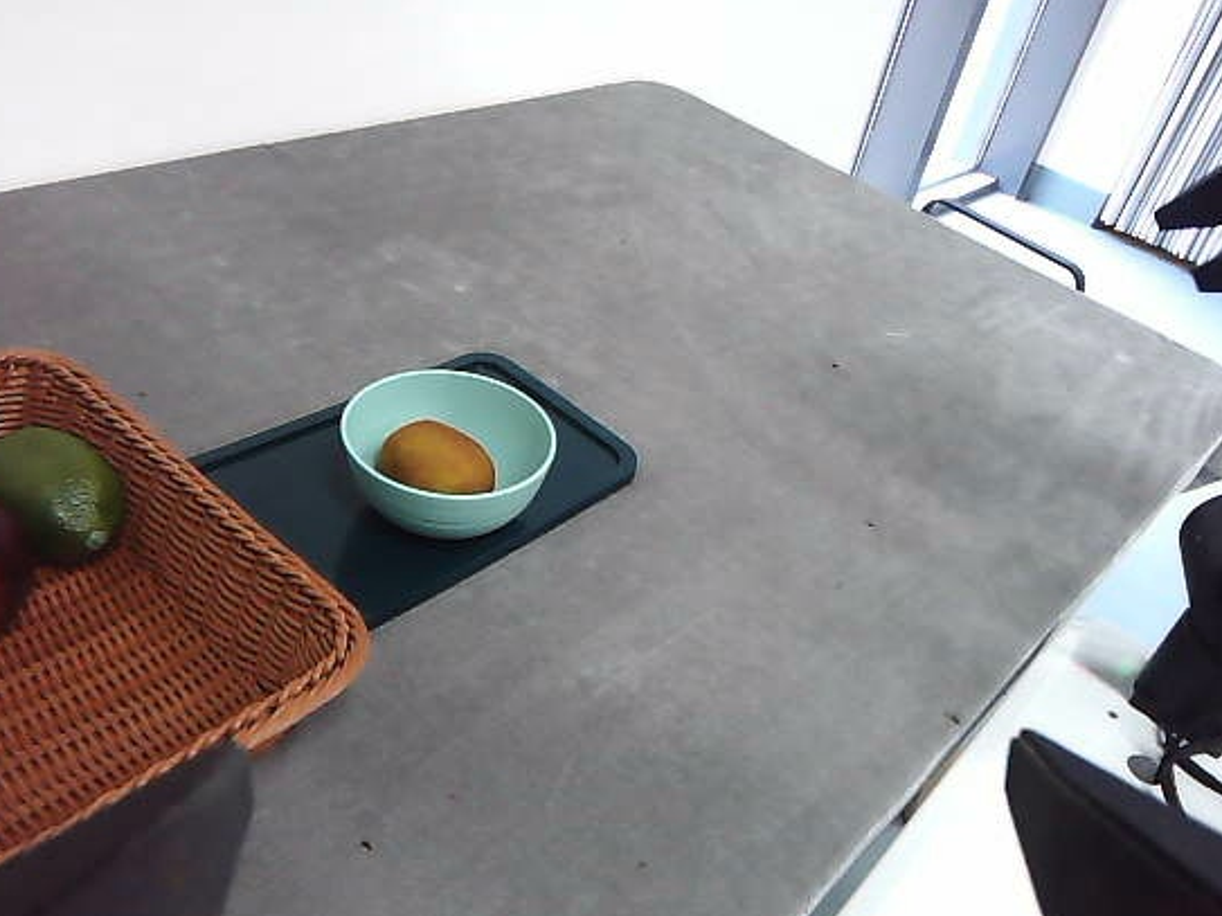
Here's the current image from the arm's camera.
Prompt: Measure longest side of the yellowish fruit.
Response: ~6.5cm

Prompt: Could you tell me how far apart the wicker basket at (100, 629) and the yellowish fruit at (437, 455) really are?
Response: ~18.9cm

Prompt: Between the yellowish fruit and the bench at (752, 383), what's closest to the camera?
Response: the yellowish fruit

